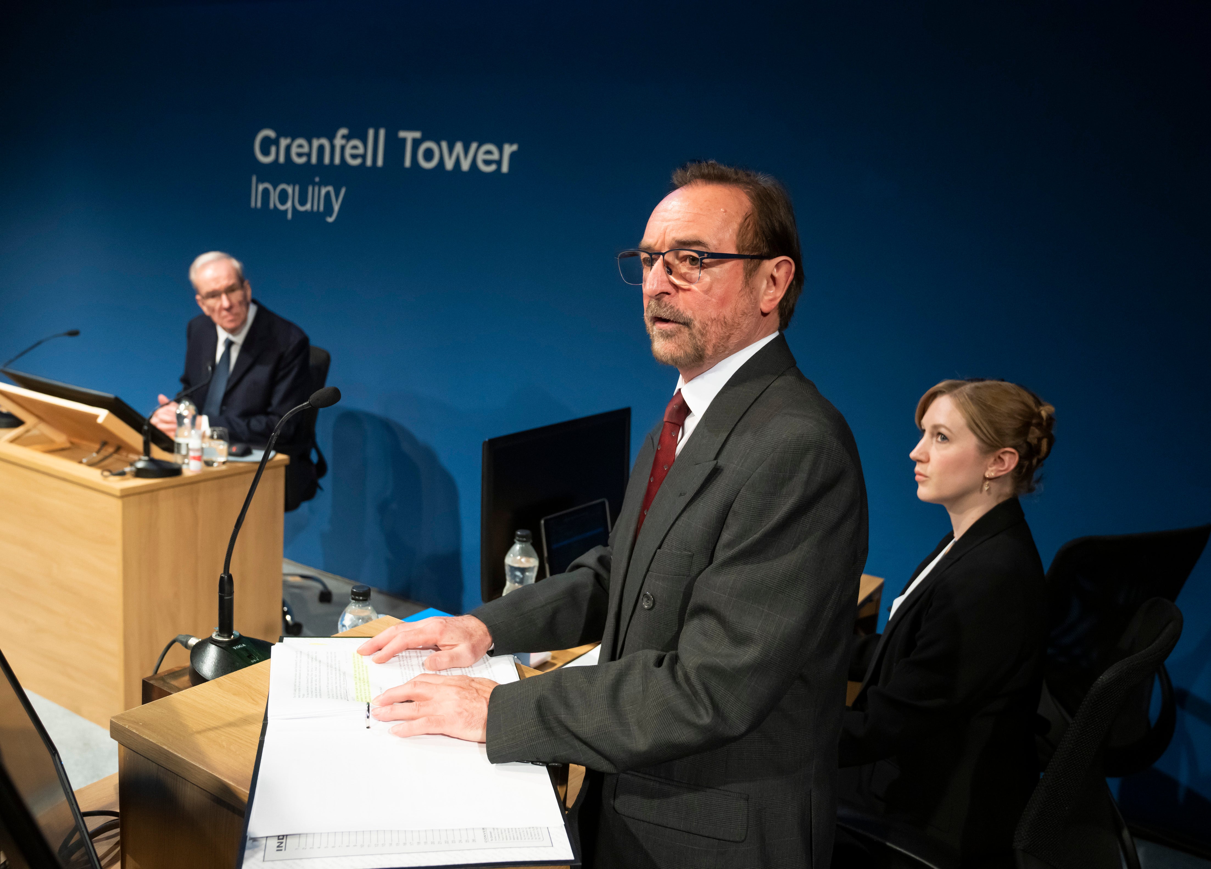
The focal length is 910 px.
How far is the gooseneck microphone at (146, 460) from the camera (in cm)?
304.3
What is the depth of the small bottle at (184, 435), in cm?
329.1
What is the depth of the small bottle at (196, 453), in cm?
315.6
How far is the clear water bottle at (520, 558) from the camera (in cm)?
207.6
